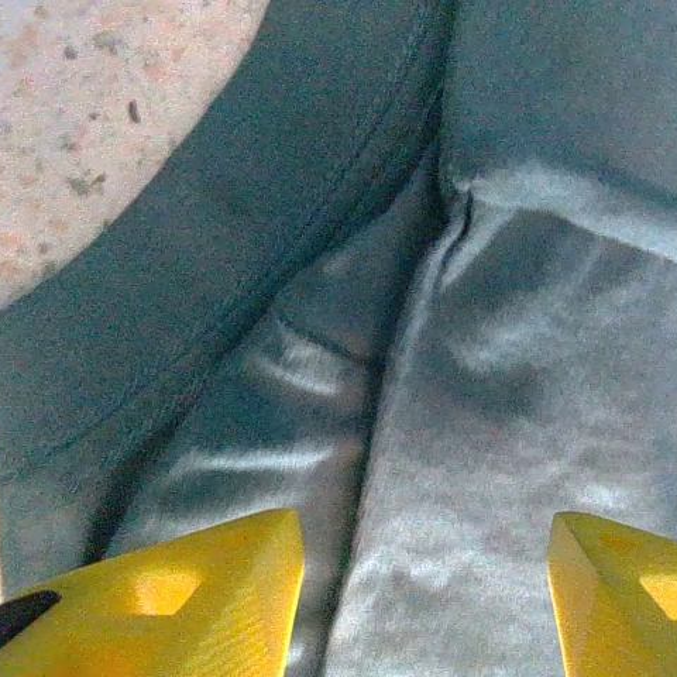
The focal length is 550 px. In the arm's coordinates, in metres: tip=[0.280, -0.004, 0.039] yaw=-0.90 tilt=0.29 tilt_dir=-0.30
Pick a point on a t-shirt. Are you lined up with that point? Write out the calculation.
T-shirt: pixel (601, 353)
Going straight down, the gripper lands at: (396, 460)
Gap right in the image ≈ 0.047 m
Gap up in the image ≈ 0.020 m
Image right, in the arm's axes = (cos(yaw), sin(yaw)) = (cos(-0.90), sin(-0.90)) = (0.622, -0.783)
Image up, in the arm's axes = (-sin(yaw), cos(yaw)) = (0.783, 0.622)
Move = gap right * image right + gap up * image up = 0.047 * (0.622, -0.783) + 0.020 * (0.783, 0.622) = (0.045, -0.024) m
Goal = tip + move = (0.280, -0.004) + (0.045, -0.024) = (0.325, -0.028) m
Distance to move = sqrt(0.045^2 + (-0.024)^2) = 0.051 m
Lined up (within 0.02 m)? 0.051 >= 0.02, so no
